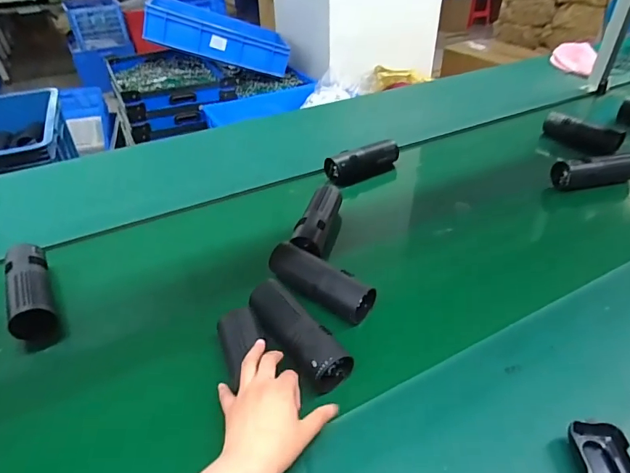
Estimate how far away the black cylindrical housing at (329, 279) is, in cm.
60.4
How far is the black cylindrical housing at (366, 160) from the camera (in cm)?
91.9
